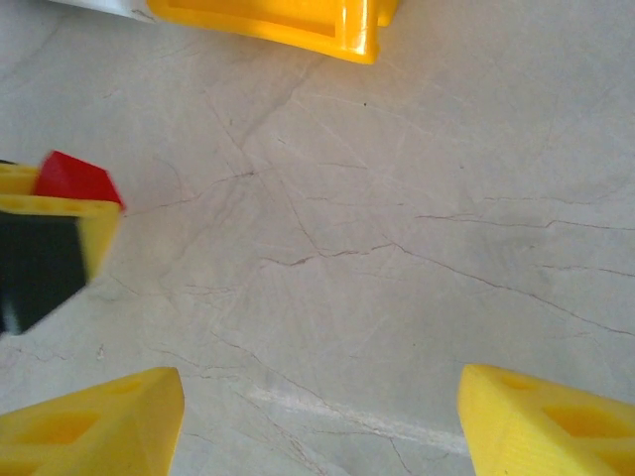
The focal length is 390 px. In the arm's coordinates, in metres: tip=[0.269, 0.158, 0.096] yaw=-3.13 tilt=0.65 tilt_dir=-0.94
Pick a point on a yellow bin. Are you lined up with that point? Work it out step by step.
Yellow bin: pixel (338, 29)
Spot straight below the gripper: (397, 328)
Error right in the picture ≈ -0.009 m
Error up in the picture ≈ 0.115 m
Picture right, in the arm's axes = (cos(yaw), sin(yaw)) = (cos(-3.13), sin(-3.13)) = (-1.000, -0.012)
Picture up, in the arm's axes = (-sin(yaw), cos(yaw)) = (0.012, -1.000)
Move = error right × picture right + error up × picture up = -0.009 × (-1.000, -0.012) + 0.115 × (0.012, -1.000) = (0.010, -0.115) m
Target = tip + move = (0.269, 0.158) + (0.010, -0.115) = (0.279, 0.043) m
Distance to move = √(0.010² + (-0.115)²) = 0.115 m
Lined up (within 0.02 m)? 0.115 ≥ 0.02, so no
